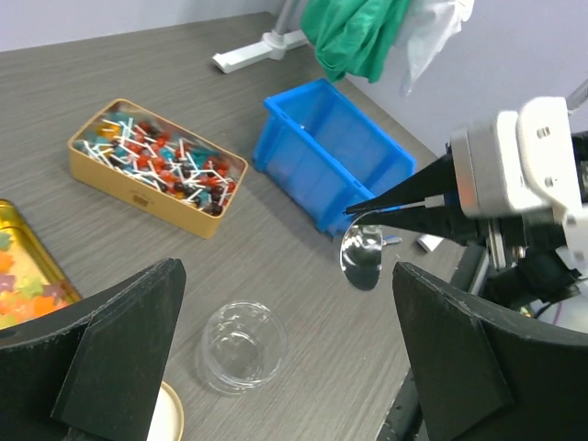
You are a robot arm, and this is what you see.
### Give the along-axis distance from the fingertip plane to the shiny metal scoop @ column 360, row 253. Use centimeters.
9 cm or so.

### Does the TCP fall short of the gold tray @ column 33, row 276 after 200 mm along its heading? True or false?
false

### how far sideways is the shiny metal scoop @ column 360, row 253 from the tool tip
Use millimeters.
My estimate is 59 mm to the right.

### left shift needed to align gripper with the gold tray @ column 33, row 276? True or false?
true

